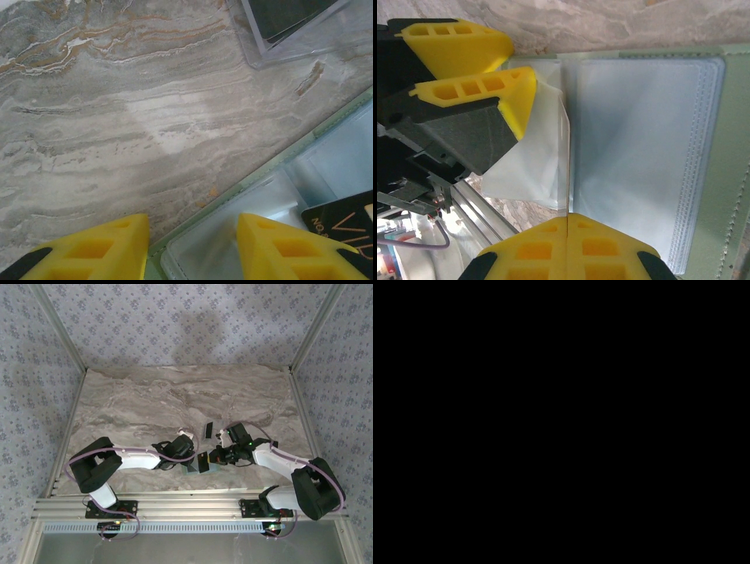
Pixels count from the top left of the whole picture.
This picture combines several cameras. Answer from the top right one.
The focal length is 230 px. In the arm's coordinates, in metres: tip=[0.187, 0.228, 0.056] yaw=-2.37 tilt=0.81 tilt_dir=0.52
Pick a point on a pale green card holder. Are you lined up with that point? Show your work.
Pale green card holder: at (732, 175)
Where the gripper would land if it went straight down: (622, 191)
Error right in the picture ≈ 0.046 m
Error up in the picture ≈ 0.022 m
Picture right, in the arm's axes = (cos(yaw), sin(yaw)) = (cos(-2.37), sin(-2.37)) = (-0.717, -0.697)
Picture up, in the arm's axes = (-sin(yaw), cos(yaw)) = (0.697, -0.717)
Move = error right · picture right + error up · picture up = 0.046 · (-0.717, -0.697) + 0.022 · (0.697, -0.717) = (-0.018, -0.048) m
Target = tip + move = (0.187, 0.228) + (-0.018, -0.048) = (0.169, 0.180) m
Length of the move = √((-0.018)² + (-0.048)²) = 0.051 m
Lined up (within 0.02 m)? 0.051 ≥ 0.02, so no
